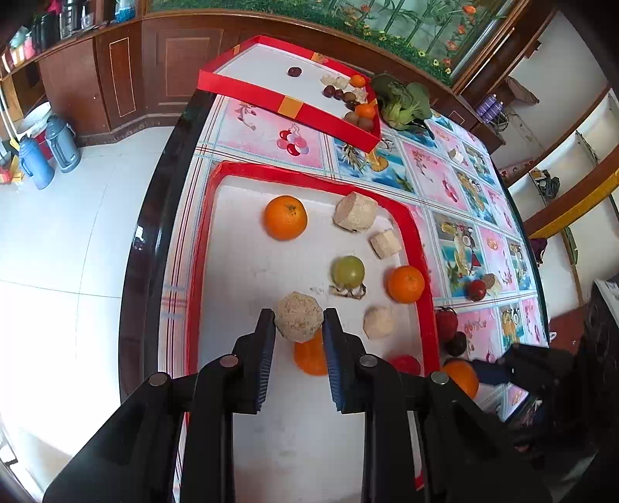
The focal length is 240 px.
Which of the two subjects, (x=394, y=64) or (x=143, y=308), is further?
(x=394, y=64)

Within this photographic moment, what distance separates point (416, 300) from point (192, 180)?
23.6cm

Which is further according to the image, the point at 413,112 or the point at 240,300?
the point at 413,112

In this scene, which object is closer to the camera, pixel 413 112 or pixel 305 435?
pixel 305 435

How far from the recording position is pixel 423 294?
21.1 cm

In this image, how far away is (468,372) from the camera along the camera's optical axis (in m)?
0.12

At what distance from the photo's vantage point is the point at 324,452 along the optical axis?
140 mm

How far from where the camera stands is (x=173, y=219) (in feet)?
0.58

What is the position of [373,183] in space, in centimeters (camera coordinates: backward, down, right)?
(-28.3, -9.0, 9.6)

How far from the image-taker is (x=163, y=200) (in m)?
0.18

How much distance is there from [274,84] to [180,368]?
1.246ft

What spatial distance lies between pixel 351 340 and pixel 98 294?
3.456ft

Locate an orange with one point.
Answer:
[310, 358]

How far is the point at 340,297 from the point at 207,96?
0.30 metres

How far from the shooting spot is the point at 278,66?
33.2 cm

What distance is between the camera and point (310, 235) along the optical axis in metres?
0.21

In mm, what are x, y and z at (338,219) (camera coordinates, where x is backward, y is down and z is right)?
(-219, -32, 38)

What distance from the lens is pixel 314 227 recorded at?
0.713ft
